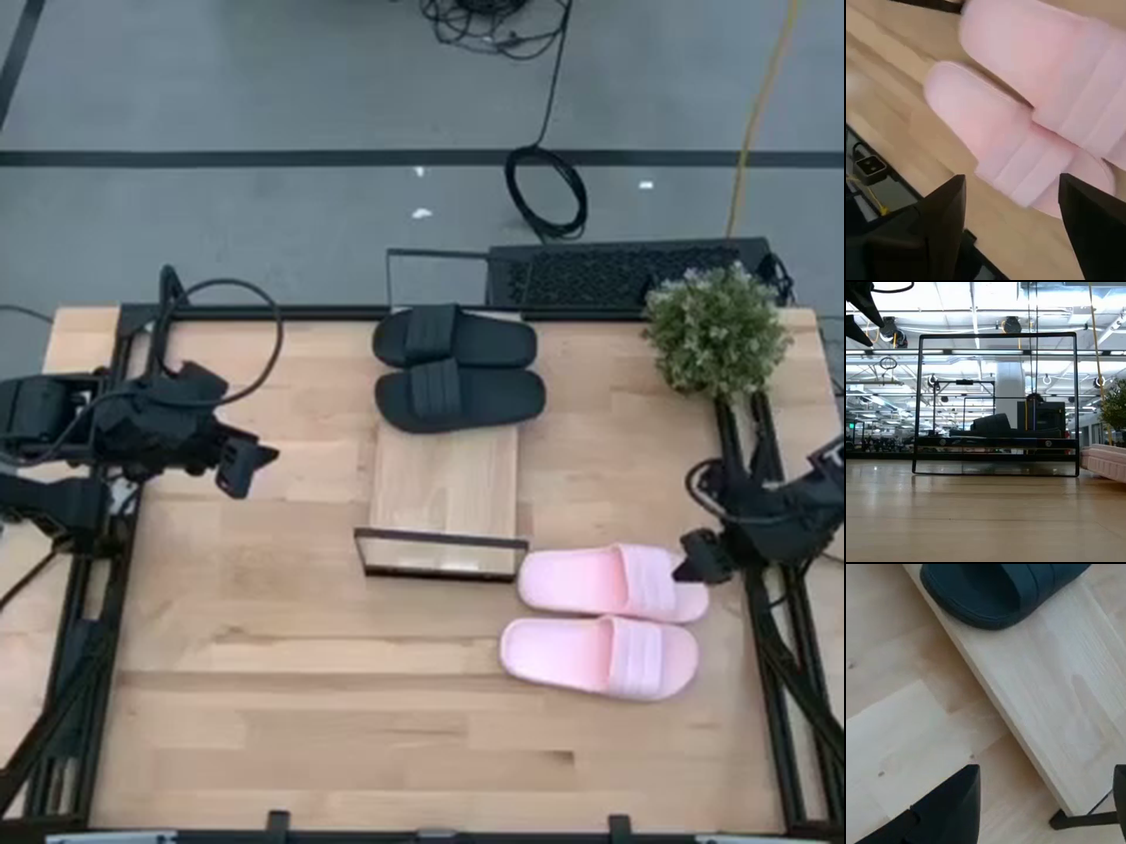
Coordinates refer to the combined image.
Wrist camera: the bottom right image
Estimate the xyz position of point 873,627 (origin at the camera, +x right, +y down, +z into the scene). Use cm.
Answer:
(-11.0, -7.5, 35.3)

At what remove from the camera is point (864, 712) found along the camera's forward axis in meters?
0.321

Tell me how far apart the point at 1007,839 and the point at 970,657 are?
0.579ft

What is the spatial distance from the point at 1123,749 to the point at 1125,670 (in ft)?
0.311

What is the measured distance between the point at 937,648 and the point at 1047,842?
23.0 cm

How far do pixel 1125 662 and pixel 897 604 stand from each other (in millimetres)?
260

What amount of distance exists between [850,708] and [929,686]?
76 millimetres

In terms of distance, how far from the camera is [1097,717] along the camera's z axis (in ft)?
1.146

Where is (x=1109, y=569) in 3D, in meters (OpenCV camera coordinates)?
(0.194, -0.210, 0.530)

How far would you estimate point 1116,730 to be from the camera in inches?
13.90

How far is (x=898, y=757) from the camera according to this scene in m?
0.317

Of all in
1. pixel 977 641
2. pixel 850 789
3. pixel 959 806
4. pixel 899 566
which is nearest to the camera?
pixel 959 806

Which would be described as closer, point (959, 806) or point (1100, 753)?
point (959, 806)

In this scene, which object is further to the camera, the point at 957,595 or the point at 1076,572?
the point at 1076,572

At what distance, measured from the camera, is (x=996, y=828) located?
0.326m

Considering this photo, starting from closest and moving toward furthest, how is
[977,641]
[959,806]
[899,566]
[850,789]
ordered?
[959,806]
[850,789]
[977,641]
[899,566]

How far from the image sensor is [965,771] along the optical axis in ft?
0.329

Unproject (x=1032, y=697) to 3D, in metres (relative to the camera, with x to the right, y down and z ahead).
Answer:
(0.045, -0.006, 0.327)

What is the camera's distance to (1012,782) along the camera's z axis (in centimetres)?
34.9

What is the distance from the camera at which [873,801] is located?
11.68 inches

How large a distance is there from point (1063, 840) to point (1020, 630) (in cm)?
22.0

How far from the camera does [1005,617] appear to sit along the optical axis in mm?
328
